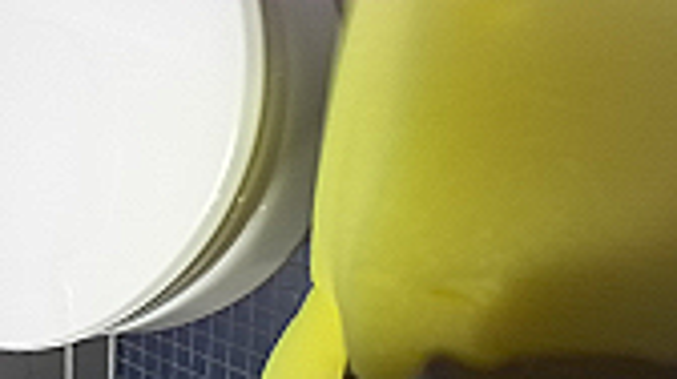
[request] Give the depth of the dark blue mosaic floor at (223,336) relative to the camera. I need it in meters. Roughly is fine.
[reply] roughly 0.75 meters
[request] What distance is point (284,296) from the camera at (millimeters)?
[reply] roughly 678 millimeters
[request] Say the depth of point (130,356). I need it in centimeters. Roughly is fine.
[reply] roughly 87 centimeters
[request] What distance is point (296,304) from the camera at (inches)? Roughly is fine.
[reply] roughly 26 inches
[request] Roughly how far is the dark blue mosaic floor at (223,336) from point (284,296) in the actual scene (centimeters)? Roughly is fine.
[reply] roughly 19 centimeters
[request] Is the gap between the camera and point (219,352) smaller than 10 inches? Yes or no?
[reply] no
